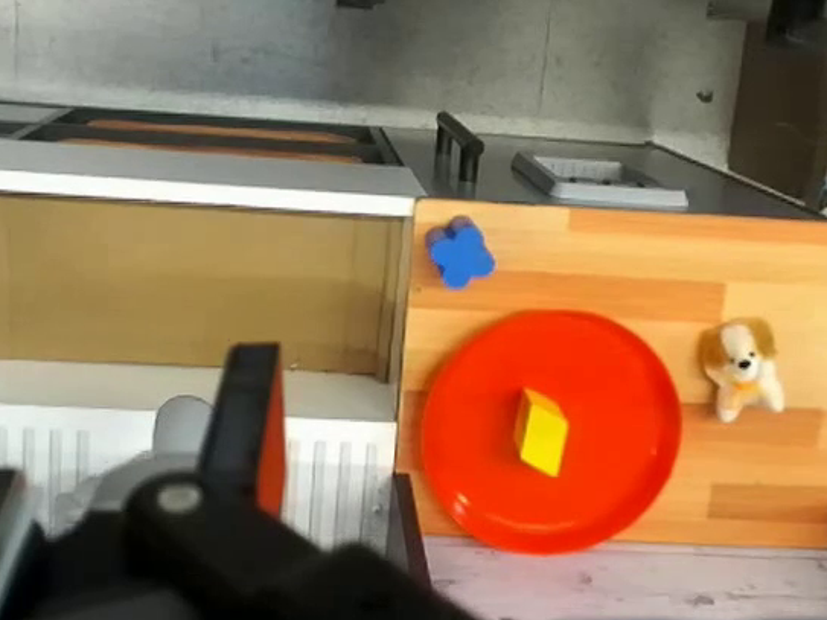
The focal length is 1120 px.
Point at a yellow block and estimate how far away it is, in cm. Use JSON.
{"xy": [539, 421], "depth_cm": 73.5}
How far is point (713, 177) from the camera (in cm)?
101.5
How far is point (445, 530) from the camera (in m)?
0.791
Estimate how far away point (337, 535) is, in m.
0.805
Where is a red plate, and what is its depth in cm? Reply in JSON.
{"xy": [573, 357], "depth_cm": 76.7}
